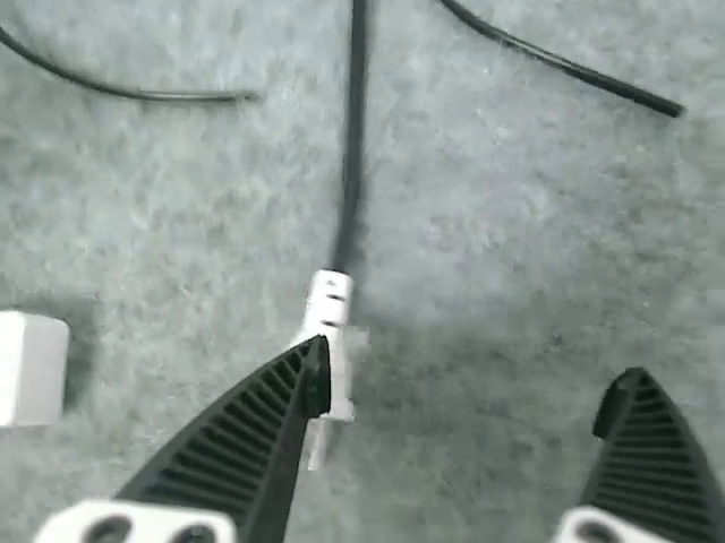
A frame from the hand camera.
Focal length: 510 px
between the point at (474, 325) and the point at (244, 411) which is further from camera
the point at (474, 325)
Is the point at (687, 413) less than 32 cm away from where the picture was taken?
yes
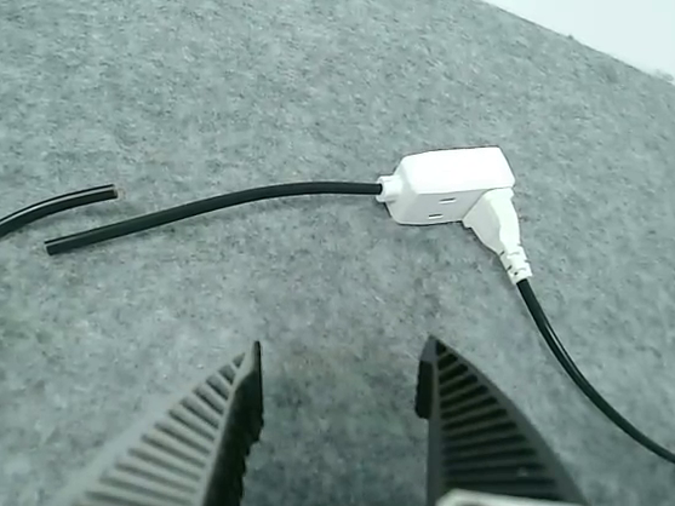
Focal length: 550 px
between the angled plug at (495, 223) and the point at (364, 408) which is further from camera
the angled plug at (495, 223)
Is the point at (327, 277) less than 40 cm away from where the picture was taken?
yes
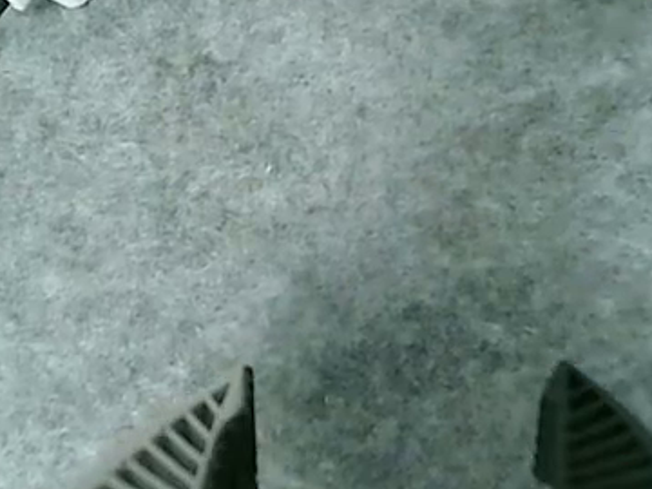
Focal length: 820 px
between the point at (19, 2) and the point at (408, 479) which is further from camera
the point at (19, 2)
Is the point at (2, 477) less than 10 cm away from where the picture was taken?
no
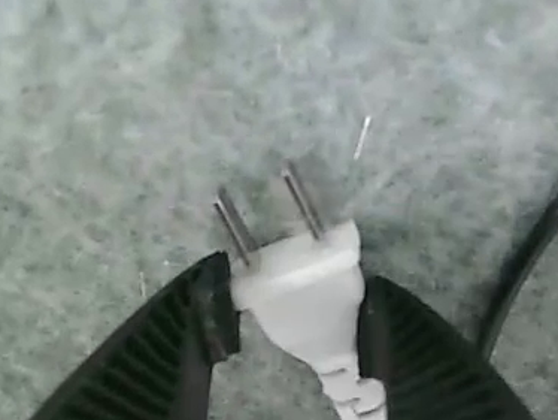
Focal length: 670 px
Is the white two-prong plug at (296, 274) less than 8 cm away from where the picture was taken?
no
